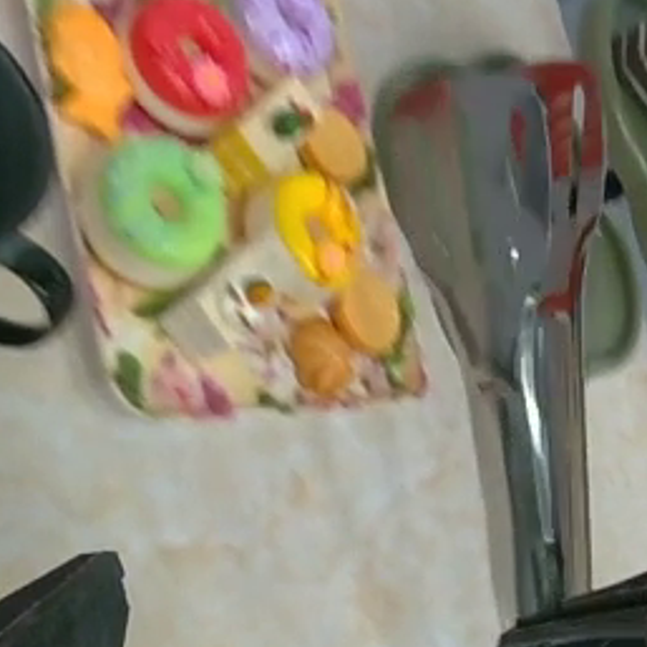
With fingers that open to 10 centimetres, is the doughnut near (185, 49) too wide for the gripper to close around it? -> No
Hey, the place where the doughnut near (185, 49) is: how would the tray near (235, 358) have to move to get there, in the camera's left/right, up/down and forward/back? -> 2 centimetres left / 15 centimetres up / 2 centimetres back
